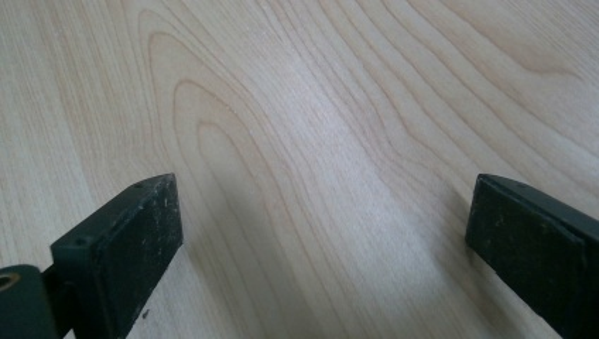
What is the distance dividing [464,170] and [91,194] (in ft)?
0.45

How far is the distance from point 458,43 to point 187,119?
0.370 feet

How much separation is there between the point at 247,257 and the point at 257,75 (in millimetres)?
71

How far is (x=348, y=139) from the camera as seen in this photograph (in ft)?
0.37

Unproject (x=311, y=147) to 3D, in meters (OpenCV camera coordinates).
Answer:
(0.005, -0.008, 0.114)

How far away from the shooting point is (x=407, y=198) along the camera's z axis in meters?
0.11

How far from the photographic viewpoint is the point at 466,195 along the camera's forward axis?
0.11 metres

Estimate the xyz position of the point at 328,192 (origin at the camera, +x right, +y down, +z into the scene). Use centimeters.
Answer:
(1.1, 0.8, 10.9)

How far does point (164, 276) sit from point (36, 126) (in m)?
0.08

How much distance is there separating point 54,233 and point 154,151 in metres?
0.04

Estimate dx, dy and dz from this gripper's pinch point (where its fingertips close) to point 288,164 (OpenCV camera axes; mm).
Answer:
(-12, -10, 0)

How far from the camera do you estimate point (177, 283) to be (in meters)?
0.10

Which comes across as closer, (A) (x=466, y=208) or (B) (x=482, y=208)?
(B) (x=482, y=208)

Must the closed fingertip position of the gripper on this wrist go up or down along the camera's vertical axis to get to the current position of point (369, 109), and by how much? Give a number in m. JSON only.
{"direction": "up", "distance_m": 0.031}

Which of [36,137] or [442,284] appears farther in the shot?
[36,137]

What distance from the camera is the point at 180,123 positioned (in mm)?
119

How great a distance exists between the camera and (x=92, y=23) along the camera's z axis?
0.14 metres

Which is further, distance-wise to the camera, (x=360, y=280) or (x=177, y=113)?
(x=177, y=113)

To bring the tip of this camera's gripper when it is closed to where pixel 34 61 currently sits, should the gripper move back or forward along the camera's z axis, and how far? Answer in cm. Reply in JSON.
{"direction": "forward", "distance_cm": 2.0}

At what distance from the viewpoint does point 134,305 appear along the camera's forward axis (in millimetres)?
69

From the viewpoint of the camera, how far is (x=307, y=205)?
4.25 inches

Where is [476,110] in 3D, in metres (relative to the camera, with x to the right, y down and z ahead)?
(0.067, -0.022, 0.115)

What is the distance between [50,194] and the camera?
11.3 centimetres

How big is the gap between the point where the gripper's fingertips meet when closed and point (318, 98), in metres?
0.04

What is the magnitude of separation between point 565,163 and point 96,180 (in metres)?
0.17
